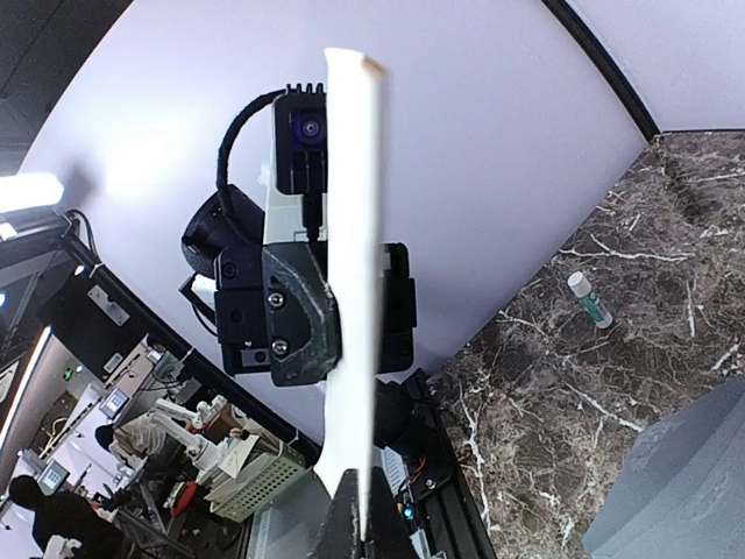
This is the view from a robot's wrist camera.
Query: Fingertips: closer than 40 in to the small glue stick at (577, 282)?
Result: Yes
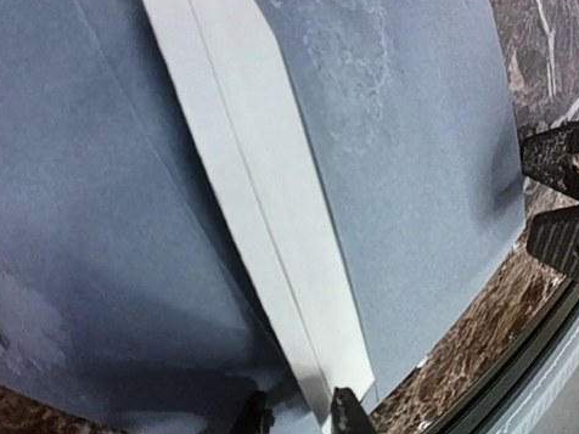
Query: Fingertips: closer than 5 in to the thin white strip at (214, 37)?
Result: Yes
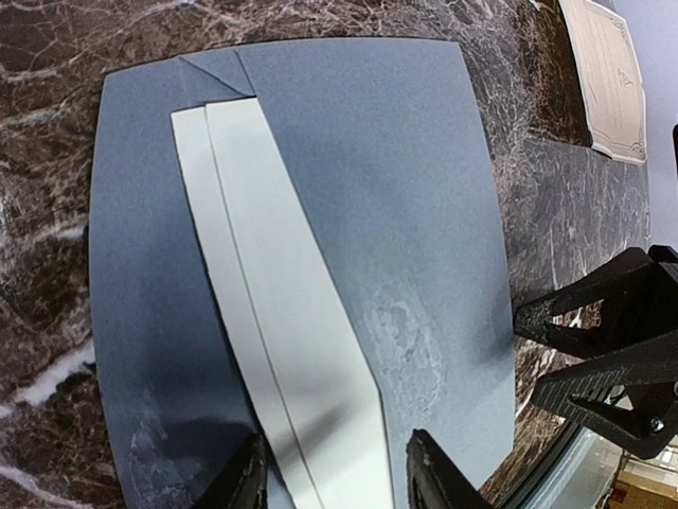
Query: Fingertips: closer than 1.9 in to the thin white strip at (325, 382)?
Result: Yes
